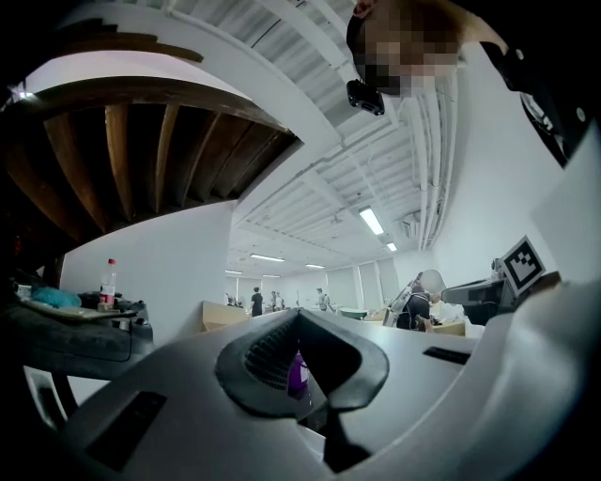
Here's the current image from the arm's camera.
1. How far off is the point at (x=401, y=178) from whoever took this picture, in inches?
66.6
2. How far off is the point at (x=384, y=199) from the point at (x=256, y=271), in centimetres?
452.5
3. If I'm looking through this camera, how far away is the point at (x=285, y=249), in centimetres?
420.9
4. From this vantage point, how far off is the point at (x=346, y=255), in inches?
200.6
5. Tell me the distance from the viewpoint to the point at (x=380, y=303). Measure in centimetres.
459.5
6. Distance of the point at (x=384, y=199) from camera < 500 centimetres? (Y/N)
Y.
